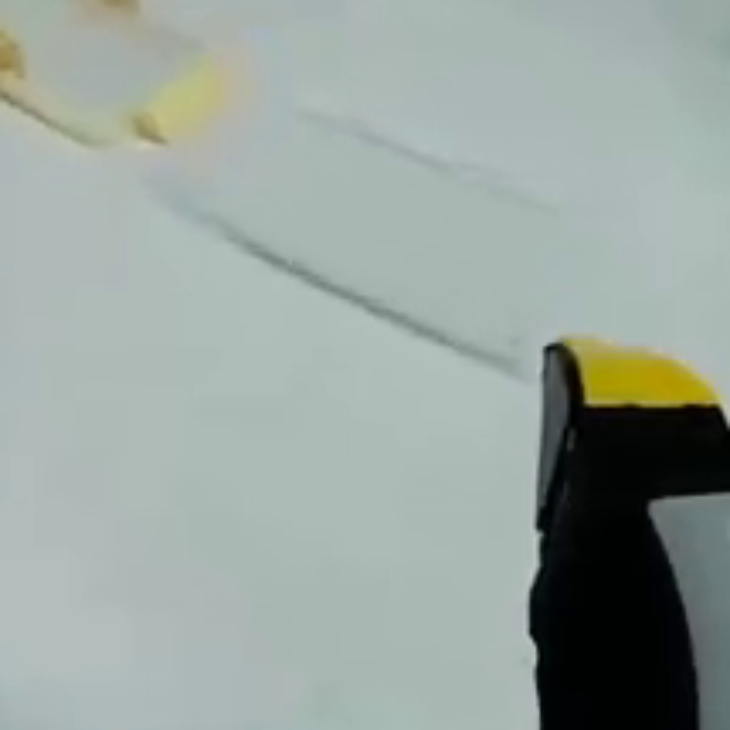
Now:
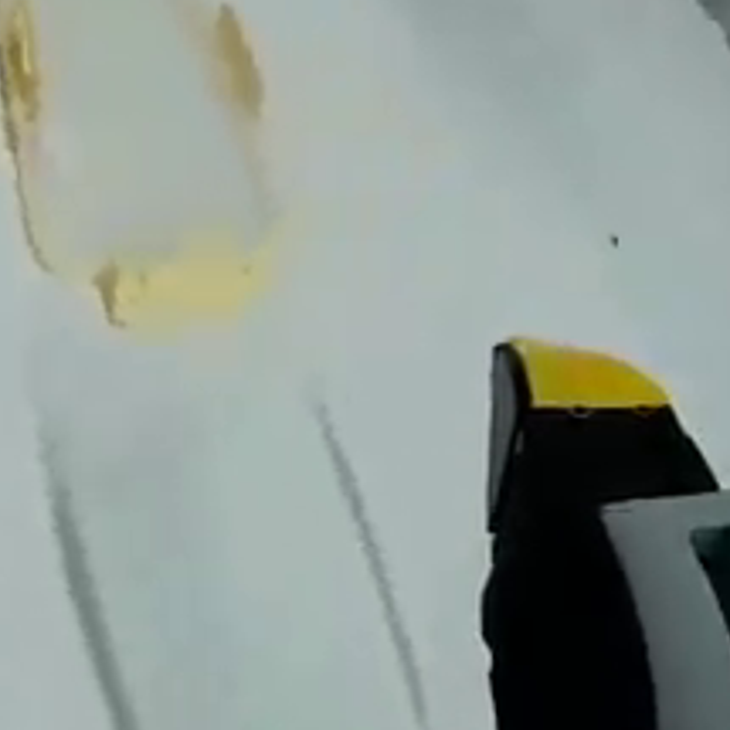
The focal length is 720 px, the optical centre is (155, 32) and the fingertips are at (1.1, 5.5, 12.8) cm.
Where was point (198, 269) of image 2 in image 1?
[177, 92]
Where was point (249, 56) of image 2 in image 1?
out of view
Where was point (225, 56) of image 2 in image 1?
out of view
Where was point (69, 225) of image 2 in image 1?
[92, 113]
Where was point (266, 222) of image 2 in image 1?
[196, 52]
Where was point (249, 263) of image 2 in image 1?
[206, 73]
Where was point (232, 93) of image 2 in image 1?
[108, 7]
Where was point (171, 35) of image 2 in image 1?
[44, 4]
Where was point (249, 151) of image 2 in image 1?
[145, 29]
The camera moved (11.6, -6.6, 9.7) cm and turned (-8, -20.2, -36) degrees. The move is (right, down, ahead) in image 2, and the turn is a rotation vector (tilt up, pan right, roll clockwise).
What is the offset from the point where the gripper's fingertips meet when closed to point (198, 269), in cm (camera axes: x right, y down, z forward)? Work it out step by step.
Match in image 1: (177, 92)
Lens distortion: small
Without the rotation = (177, 92) rotated by (8, 20.2, 36) degrees = (415, 81)
Parallax in x = 415 − 198 = 217 px
Pixels from centre = 415 − 155 = 260 px
Depth = (focal length × move right − pixels from centre × move ahead) ÷ parallax = (720 × 11.6 − 260 × 9.7) ÷ 217 = (8352 − 2522) ÷ 217 = 5830 ÷ 217 = 26.9 cm
Right of the camera ≈ 1.7 cm
Down from the camera ≈ 9.2 cm
Offset = (right, down, depth) − fingertips = (1.7, 9.2, 26.9) − (1.1, 5.5, 12.8) = (0.6, 3.7, 14.1) cm
If I closed now, would that point be between the fingertips? no
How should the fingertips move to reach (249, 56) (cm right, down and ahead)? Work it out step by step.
Match in image 1: out of view, so can't triangulate
Estimated depth ≈ 31.2 cm
Right of the camera = (x − centre x) × depth ÷ focal length = (249 − 155) × 31.2 ÷ 720 = 4.1 cm
Down from the camera = (y − centre y) × depth ÷ focal length = (56 − 32) × 31.2 ÷ 720 = 1.0 cm
Offset = (right, down, depth) − fingertips = (4.1, 1.0, 31.2) − (1.1, 5.5, 12.8) = (3.0, -4.5, 18.4) cm
If I closed now, would that point be between the fingertips? no
